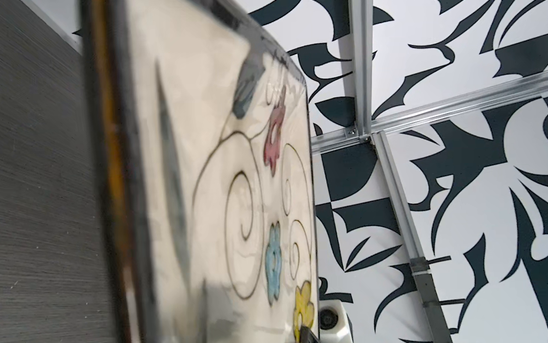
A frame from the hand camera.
The camera's distance to the spot at pixel x=469, y=220 comes out to 78 cm.
As the crow flies, the spot at pixel x=467, y=201 to the spot at pixel x=422, y=127 is 19 cm.
The depth of the spot at pixel x=422, y=127 is 87 cm.
The spot at pixel x=467, y=201 has a depth from the camera of 79 cm.
The spot at pixel x=346, y=99 lies at roughly 77 cm from the camera.
The spot at pixel x=346, y=99 and the spot at pixel x=544, y=164 sit about 43 cm from each other.
The distance between the lens and the spot at pixel x=490, y=62 is 75 cm.
